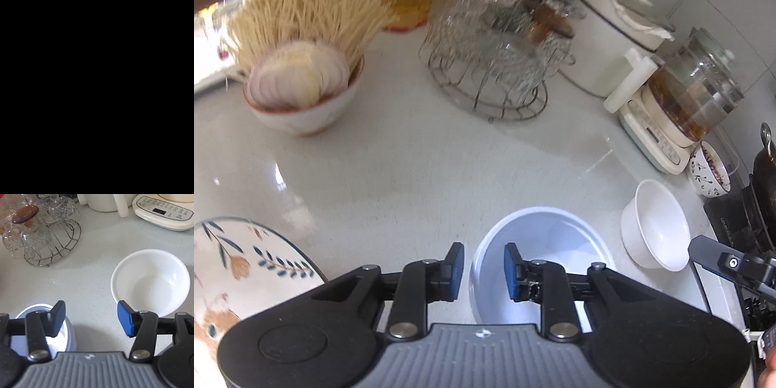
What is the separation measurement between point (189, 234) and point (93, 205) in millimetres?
270

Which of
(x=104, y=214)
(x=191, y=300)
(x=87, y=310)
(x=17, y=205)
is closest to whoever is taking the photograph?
(x=191, y=300)

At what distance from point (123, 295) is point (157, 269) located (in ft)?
0.254

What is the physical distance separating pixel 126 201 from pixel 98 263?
0.157 metres

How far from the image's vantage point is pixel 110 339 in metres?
0.272

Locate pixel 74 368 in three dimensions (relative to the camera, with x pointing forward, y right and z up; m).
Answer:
(0.054, -0.007, -0.026)

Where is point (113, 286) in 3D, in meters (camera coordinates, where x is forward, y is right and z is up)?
(0.264, 0.025, 0.007)

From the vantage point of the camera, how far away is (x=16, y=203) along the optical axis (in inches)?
14.01

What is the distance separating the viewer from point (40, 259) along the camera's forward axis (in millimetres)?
407

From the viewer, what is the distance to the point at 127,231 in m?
0.380

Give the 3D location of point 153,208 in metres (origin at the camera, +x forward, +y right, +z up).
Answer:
(0.343, 0.130, 0.180)

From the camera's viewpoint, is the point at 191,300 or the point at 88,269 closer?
the point at 191,300

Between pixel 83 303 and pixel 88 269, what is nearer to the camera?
pixel 83 303

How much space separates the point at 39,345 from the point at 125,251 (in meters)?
0.317

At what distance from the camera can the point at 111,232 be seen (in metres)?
0.393

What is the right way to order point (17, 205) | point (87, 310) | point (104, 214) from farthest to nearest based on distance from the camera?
point (104, 214)
point (17, 205)
point (87, 310)

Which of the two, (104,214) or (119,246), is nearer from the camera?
(119,246)

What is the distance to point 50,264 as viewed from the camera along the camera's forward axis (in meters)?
0.399

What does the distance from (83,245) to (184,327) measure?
1.165 ft

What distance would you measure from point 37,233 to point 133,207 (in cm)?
22.9

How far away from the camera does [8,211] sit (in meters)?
0.331

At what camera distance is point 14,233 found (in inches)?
13.54

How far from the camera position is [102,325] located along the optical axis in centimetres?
28.8
